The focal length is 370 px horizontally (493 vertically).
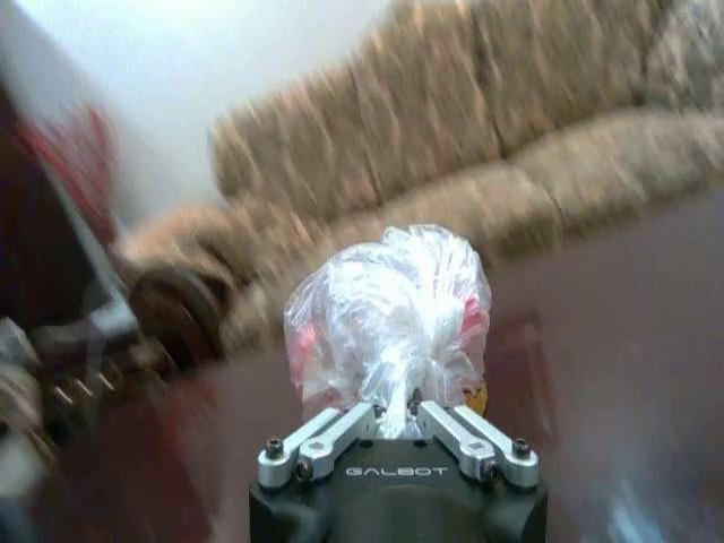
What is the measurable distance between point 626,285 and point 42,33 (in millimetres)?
2799

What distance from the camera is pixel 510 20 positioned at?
1.463 metres

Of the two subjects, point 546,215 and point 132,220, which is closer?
point 546,215

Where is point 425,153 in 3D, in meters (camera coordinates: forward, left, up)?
(1.586, -0.265, 0.406)

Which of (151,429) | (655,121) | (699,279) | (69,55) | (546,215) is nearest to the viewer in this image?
(699,279)

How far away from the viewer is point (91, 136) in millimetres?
2080

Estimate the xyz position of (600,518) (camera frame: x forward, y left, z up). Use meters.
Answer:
(0.297, -0.192, -0.147)

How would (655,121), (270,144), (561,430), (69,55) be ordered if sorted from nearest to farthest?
(561,430) < (655,121) < (270,144) < (69,55)

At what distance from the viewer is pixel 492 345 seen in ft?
1.708

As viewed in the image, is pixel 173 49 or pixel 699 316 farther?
pixel 173 49

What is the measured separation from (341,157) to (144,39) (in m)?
1.247

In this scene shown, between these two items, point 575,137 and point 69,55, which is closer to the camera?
point 575,137

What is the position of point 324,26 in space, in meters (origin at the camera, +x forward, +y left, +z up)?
(1.850, 0.203, 0.955)

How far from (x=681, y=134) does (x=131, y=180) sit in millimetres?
2577

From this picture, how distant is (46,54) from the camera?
2.044 metres

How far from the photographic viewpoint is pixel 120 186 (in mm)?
2223

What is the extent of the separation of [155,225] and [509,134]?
166.7 centimetres

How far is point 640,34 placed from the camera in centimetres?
137.3

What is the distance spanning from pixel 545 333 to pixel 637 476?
0.202m

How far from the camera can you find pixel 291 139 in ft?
5.550

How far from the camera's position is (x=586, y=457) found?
341 mm

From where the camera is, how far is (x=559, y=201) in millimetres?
1024

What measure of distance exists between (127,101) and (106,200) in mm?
440
